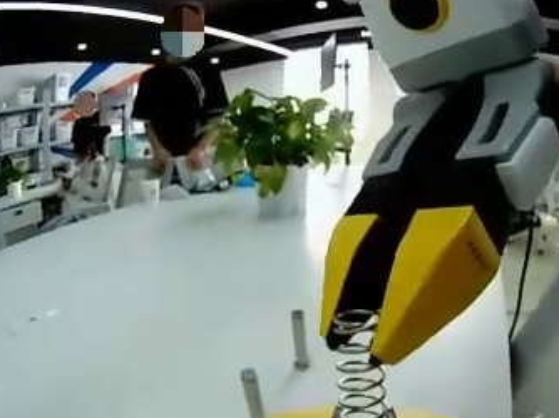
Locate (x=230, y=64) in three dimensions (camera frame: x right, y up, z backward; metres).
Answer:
(-0.971, 2.505, -5.835)

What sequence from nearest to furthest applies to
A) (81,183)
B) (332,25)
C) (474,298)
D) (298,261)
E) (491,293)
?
(474,298)
(491,293)
(298,261)
(81,183)
(332,25)

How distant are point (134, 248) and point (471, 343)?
0.674 metres

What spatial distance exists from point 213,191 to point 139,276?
34.38 inches

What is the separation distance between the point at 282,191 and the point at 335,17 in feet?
15.312

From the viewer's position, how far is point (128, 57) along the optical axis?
4.448 metres

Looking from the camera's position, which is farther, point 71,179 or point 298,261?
point 71,179

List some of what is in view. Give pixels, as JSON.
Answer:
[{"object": "spring", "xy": [358, 388]}]

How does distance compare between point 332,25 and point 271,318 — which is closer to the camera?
point 271,318

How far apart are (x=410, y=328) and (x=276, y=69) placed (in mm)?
6024

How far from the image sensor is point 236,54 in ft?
18.928

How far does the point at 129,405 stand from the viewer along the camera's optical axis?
0.263 metres

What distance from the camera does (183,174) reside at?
4.686ft

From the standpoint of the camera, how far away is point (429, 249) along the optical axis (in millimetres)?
89

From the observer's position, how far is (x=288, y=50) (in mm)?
5489

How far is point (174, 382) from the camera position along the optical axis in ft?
0.976

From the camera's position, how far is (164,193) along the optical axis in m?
1.316

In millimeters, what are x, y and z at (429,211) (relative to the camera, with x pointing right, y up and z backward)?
(44, 0, -99)
